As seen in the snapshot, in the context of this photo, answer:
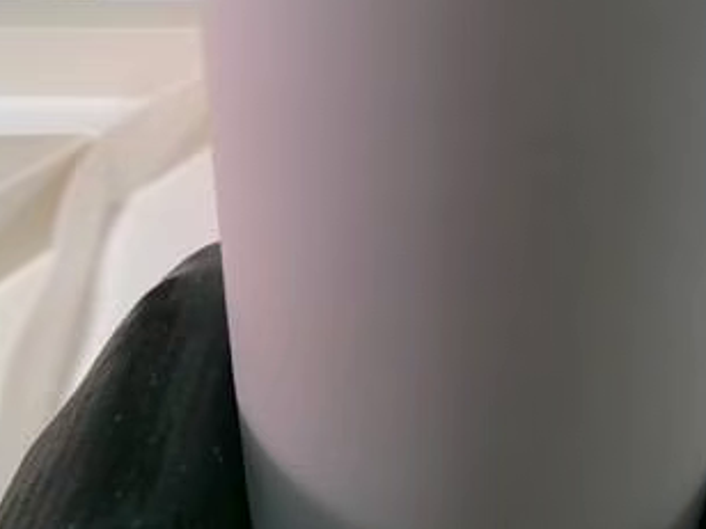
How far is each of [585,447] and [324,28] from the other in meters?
0.029

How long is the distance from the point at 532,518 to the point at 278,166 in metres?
0.027

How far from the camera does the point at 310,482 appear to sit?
0.205 ft

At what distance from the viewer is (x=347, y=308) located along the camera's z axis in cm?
5.5

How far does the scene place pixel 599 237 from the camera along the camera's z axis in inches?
2.01

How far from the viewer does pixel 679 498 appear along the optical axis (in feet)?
0.203

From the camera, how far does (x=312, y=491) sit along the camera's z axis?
0.063m

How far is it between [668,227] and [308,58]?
0.074 ft

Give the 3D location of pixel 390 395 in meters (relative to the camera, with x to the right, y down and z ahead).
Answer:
(0.002, 0.008, 0.056)

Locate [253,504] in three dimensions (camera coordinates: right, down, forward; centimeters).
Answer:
(-0.7, 1.7, 6.8)

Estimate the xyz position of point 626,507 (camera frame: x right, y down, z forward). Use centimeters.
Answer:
(1.7, 1.5, 5.9)

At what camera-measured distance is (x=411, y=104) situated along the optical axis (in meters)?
0.050

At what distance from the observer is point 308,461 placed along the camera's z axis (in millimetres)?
62

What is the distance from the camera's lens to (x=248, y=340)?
0.061 m

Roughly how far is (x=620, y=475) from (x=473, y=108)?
2.5cm

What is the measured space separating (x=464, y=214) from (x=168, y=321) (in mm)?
28

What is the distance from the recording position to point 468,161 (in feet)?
0.165
